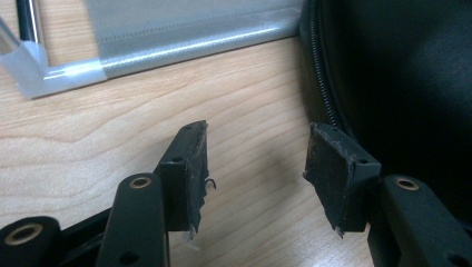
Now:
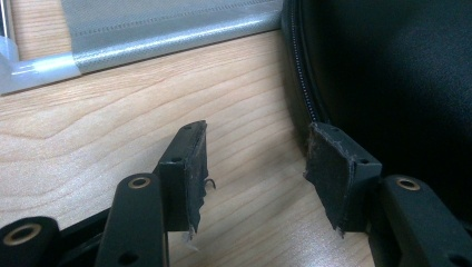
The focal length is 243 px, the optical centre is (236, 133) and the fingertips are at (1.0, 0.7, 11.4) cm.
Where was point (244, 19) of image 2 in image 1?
[264, 26]
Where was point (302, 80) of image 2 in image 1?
[322, 88]
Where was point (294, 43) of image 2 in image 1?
[314, 52]
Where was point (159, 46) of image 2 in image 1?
[182, 52]
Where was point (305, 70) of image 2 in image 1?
[325, 78]
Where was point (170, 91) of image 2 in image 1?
[193, 97]
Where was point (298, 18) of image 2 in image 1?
[318, 26]
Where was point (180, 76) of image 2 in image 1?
[202, 81]
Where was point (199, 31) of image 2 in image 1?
[221, 38]
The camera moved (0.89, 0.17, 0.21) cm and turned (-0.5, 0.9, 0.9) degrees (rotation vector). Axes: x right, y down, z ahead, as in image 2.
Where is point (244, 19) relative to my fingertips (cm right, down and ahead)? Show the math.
Same point in image 1: (264, 26)
Lens distortion: small
Without the rotation = (264, 26) rotated by (0.5, -0.9, -0.9) degrees = (259, 23)
Shift in x = 259 - 244 = 15 px
Pixels from centre = 259 - 236 = 23 px
Depth = (focal length * move right - pixels from centre * move ahead) / shift = (243 * 0.89 - 23 * 0.21) / 15 = (216.27 - 4.83) / 15 = 211.44 / 15 = 14.1 cm
Right of the camera = (x - centre x) * depth / focal length = (244 - 236) * 14.1 / 243 = 0.5 cm
Down from the camera = (y - centre y) * depth / focal length = (19 - 133) * 14.1 / 243 = -6.6 cm
From the fingertips = (right, down, depth) - fingertips = (0.5, -6.6, 14.1) - (1.0, 0.7, 11.4) = (-0.5, -7.3, 2.7) cm
Between the fingers? no
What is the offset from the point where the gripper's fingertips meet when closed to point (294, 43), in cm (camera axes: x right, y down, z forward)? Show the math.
Same point in image 1: (314, 52)
Lens distortion: small
Without the rotation = (314, 52) rotated by (0.5, -0.9, -0.9) degrees = (309, 49)
Shift in x = 309 - 294 = 15 px
Pixels from centre = 309 - 236 = 73 px
Depth = (focal length * move right - pixels from centre * move ahead) / shift = (243 * 0.89 - 73 * 0.21) / 15 = (216.27 - 15.33) / 15 = 200.94 / 15 = 13.4 cm
Right of the camera = (x - centre x) * depth / focal length = (294 - 236) * 13.4 / 243 = 3.2 cm
Down from the camera = (y - centre y) * depth / focal length = (43 - 133) * 13.4 / 243 = -5.0 cm
From the fingertips = (right, down, depth) - fingertips = (3.2, -5.0, 13.4) - (1.0, 0.7, 11.4) = (2.2, -5.7, 2.0) cm
Between the fingers? no
